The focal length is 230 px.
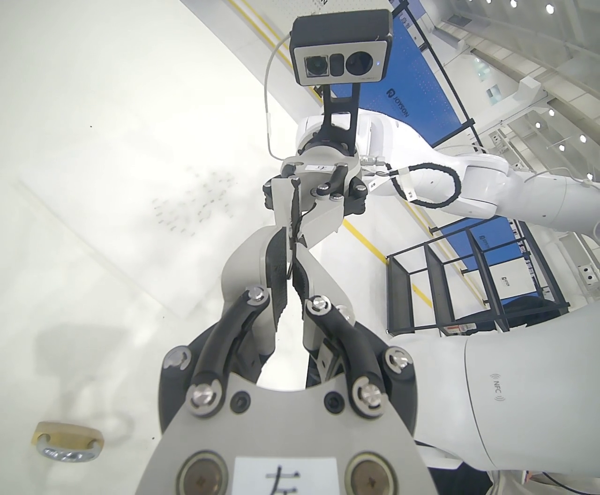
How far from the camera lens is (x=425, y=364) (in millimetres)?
384

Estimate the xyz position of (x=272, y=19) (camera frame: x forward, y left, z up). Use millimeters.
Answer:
(2223, 216, 2412)

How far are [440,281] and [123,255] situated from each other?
218.1 cm

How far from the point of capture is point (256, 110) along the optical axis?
0.471 meters

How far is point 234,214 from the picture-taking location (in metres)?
0.336

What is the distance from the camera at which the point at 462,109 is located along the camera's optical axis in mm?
2427

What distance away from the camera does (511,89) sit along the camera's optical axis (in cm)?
366.8

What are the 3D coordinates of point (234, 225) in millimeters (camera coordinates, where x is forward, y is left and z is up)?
(330, 86, 33)

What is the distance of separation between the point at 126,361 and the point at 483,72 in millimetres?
6085

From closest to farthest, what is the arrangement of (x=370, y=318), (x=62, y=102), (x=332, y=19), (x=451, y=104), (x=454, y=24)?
(x=332, y=19) < (x=62, y=102) < (x=370, y=318) < (x=451, y=104) < (x=454, y=24)

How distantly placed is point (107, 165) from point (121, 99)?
0.354 ft

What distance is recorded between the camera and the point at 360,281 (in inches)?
74.84

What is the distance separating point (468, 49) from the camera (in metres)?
3.893

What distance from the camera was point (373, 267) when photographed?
2123 mm

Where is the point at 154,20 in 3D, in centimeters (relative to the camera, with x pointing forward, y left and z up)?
(35.3, 24.0, 39.5)

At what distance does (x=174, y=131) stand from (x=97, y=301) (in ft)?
0.796

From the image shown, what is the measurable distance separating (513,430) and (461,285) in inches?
166.72

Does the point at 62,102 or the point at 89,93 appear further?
the point at 89,93

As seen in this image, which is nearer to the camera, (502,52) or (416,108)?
(416,108)

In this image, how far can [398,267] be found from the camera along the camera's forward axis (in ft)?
7.557

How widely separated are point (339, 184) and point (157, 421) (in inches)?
10.50

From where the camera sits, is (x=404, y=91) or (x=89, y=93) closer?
(x=89, y=93)

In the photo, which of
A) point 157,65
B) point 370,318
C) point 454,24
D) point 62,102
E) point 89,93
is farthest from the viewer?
point 454,24
